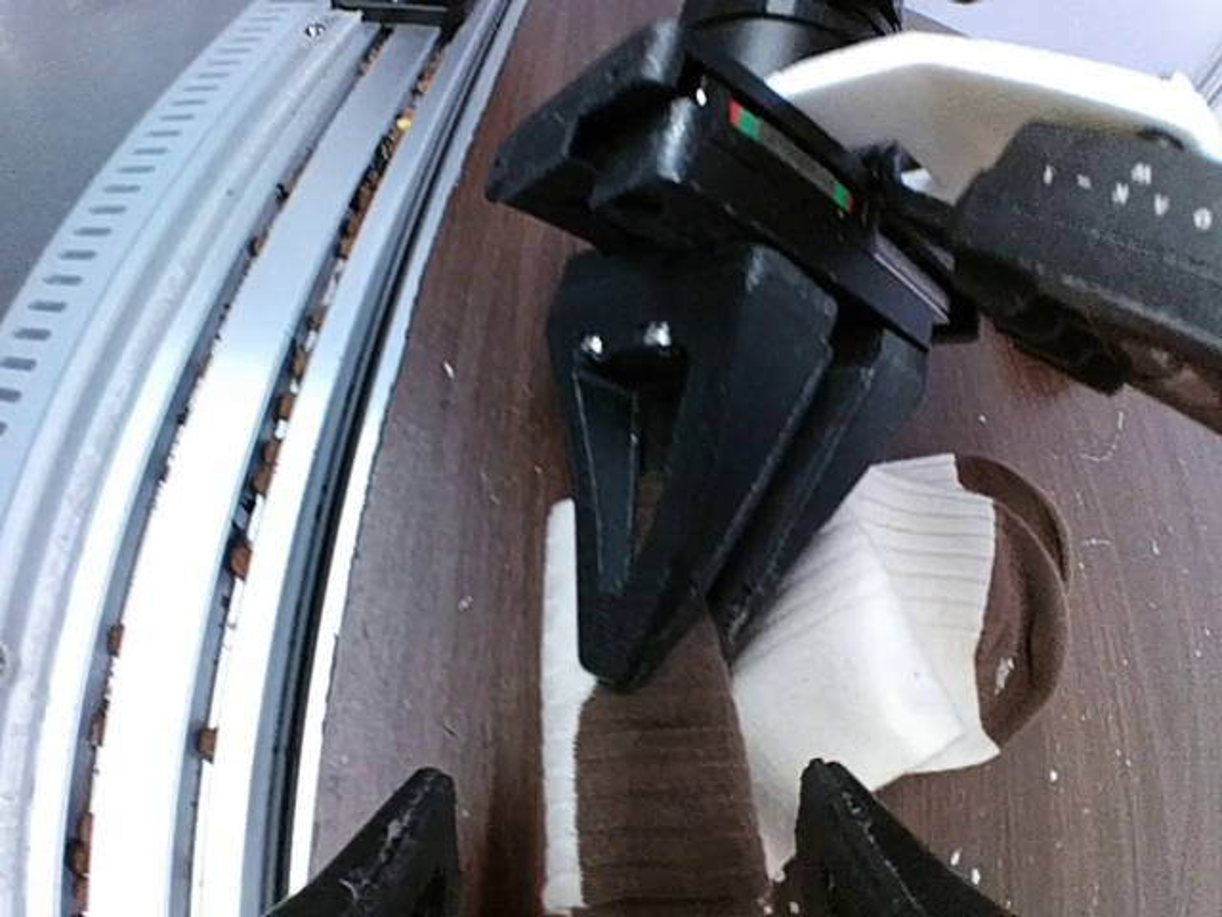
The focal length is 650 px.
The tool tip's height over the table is 4.0 cm.
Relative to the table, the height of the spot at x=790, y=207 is 8.7 cm.
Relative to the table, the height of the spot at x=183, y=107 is 0.0 cm.
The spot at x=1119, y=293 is 11.9 cm above the table.
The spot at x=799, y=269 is 8.0 cm above the table.
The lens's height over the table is 14.5 cm.
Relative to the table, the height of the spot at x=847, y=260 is 8.0 cm.
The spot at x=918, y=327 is 6.8 cm above the table.
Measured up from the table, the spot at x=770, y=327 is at 7.5 cm.
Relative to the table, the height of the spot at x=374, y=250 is 0.0 cm.
